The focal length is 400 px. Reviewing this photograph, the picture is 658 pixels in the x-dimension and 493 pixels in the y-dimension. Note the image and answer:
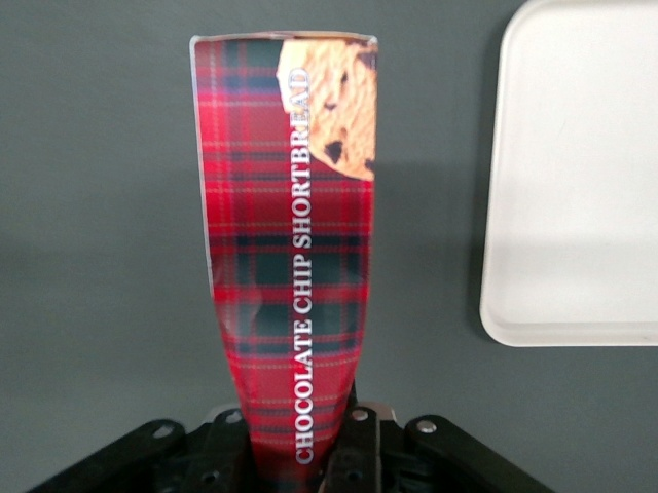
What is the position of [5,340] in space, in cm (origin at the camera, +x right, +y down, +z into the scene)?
(-28.8, 7.8, 35.0)

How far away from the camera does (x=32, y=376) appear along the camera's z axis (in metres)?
0.360

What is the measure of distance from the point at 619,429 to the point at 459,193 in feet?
0.879

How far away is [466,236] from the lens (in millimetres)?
314

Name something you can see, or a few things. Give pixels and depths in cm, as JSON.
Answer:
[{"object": "red cookie box", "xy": [289, 258], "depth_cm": 9.3}, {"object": "tray", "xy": [576, 185], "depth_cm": 29.9}, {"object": "table", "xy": [104, 258], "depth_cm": 32.6}]

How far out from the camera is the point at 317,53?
0.081 m

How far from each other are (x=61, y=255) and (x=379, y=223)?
26.2cm

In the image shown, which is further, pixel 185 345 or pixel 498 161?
pixel 185 345

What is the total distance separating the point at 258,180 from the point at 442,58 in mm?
244

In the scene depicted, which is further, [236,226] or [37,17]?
[37,17]

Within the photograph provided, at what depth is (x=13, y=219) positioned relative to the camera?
31.9 cm

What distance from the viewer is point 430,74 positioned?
0.925 feet

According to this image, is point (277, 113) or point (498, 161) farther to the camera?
point (498, 161)

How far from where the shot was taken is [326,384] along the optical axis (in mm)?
101

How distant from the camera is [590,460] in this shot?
1.210 ft

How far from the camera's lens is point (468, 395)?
0.353m

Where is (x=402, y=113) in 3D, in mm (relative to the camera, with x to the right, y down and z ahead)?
(51, -101, 290)
